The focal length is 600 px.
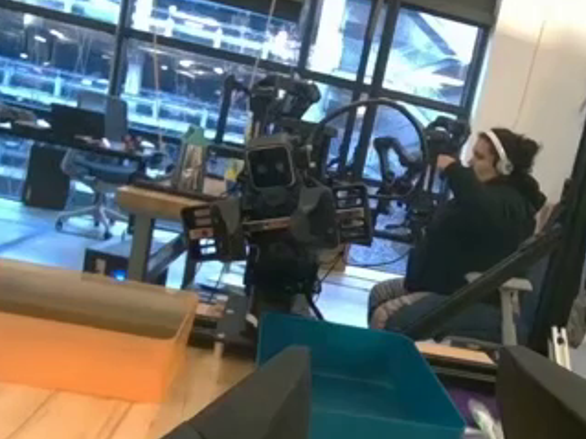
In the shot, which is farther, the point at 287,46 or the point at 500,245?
the point at 287,46

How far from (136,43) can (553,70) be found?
3185mm

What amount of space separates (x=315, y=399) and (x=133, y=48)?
14.224 ft

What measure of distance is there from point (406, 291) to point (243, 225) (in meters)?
2.040

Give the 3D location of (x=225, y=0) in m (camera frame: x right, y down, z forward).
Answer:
(-0.479, -1.595, 4.589)

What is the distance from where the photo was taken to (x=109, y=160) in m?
4.411

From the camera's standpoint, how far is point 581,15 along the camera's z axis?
4.549 m

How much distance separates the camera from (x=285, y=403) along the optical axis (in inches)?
3.11

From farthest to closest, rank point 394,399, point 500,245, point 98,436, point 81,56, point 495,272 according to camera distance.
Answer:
1. point 81,56
2. point 500,245
3. point 495,272
4. point 394,399
5. point 98,436

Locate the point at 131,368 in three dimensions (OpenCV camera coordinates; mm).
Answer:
(-151, 141, 572)

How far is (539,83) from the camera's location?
4.650 m

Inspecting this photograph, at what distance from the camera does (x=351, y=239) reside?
0.592 m

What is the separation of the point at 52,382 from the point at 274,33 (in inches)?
171.23

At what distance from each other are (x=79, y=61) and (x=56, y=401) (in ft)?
14.391

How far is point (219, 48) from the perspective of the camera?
4608 mm

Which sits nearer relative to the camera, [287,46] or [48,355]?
[48,355]

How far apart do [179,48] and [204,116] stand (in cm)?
51.4

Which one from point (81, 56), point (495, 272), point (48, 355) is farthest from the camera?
point (81, 56)

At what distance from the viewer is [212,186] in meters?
2.368

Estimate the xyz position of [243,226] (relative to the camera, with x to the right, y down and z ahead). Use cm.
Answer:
(-4.7, 0.8, 59.6)

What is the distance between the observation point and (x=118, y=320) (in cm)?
73.6

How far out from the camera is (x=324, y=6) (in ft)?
15.307

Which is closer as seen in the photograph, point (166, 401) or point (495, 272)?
point (166, 401)
